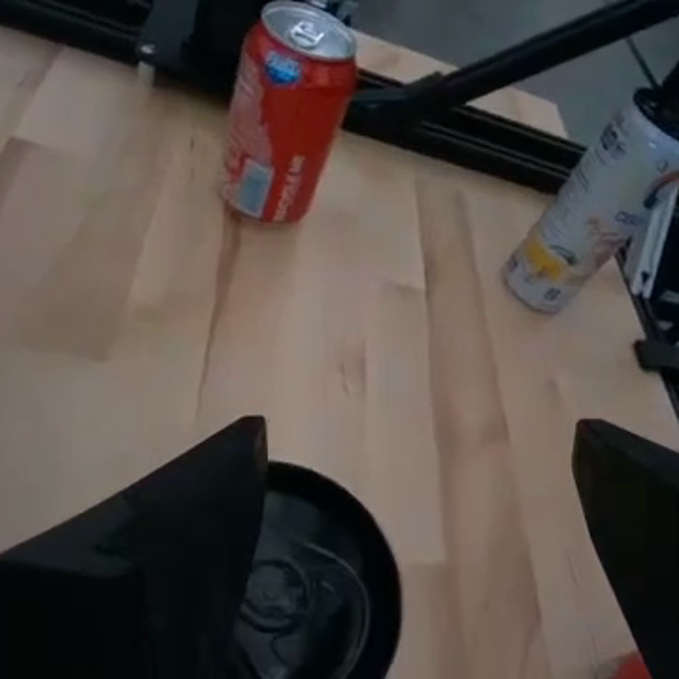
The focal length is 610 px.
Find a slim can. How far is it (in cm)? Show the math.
Pixel: (295, 82)
Edge pixels: (232, 95), (336, 130)
Apparent size = sqrt((336 - 232)^2 + (130 - 95)^2) = 110 px
Physical size ≈ 6.2 cm
Depth = focal length * physical size / apparent size = 610 * 6.2 / 110 = 34.4 cm
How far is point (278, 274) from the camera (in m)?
0.386
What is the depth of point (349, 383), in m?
0.356
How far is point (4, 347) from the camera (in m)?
0.293
